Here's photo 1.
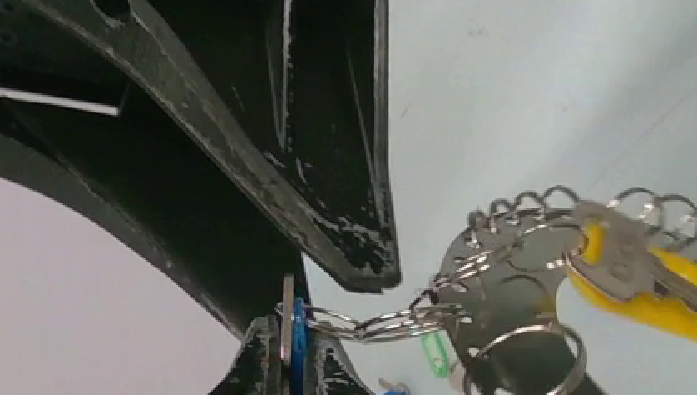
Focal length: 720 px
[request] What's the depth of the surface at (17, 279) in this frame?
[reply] About 75.2 centimetres.
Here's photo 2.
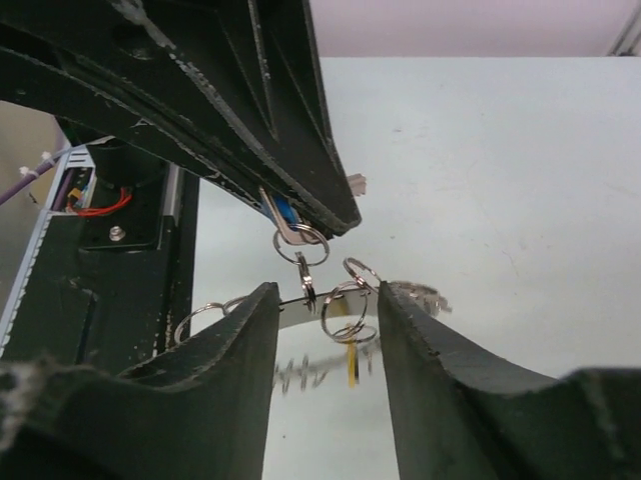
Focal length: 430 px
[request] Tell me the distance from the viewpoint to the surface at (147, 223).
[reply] About 42.0 centimetres.
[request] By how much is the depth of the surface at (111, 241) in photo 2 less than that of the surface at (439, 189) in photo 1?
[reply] 21.6 centimetres.
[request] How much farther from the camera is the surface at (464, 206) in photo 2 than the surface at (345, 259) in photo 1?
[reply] 32.4 centimetres.
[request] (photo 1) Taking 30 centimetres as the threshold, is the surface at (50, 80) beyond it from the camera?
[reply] No.
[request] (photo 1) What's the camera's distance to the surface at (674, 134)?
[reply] About 42.8 centimetres.
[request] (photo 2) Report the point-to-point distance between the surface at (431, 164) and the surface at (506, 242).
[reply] About 12.9 centimetres.
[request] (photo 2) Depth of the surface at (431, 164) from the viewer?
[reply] About 50.7 centimetres.
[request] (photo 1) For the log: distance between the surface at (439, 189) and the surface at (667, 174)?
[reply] About 22.2 centimetres.
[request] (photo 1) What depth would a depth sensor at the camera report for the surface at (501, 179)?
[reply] About 55.6 centimetres.
